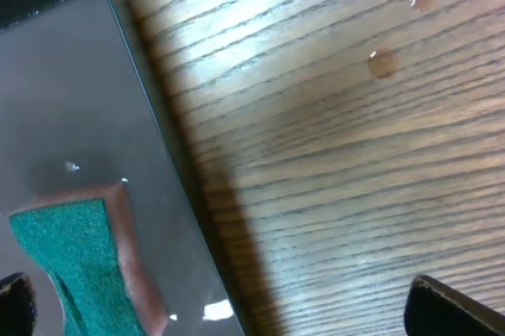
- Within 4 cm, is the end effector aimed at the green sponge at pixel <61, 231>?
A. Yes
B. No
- B. No
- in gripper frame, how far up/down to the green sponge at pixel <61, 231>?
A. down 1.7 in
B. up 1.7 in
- A. down 1.7 in
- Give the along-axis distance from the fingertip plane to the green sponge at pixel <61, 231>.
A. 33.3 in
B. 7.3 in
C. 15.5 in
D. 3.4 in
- D. 3.4 in
